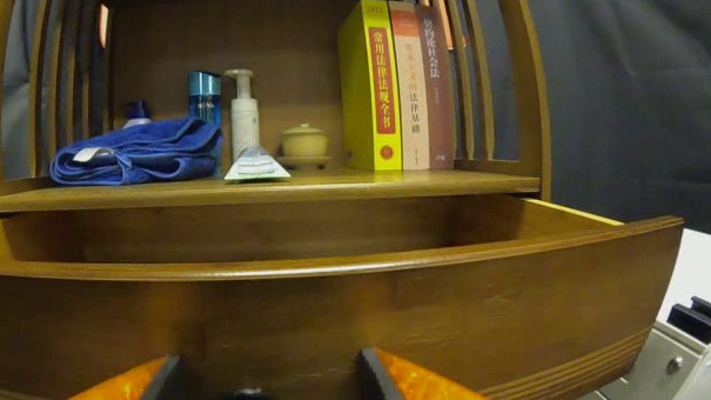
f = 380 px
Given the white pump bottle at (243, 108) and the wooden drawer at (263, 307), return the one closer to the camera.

The wooden drawer.

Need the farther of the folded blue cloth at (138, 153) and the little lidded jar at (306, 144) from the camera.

The little lidded jar.

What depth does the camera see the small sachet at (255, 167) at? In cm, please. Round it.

Roughly 35 centimeters.

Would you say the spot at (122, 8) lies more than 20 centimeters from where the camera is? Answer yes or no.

Yes.

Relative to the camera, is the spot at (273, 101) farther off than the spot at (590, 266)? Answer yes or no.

Yes.

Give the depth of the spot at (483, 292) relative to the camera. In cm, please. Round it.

Roughly 16 centimeters.

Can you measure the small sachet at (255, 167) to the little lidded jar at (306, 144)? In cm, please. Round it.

Roughly 23 centimeters.

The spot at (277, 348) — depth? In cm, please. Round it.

Roughly 14 centimeters.

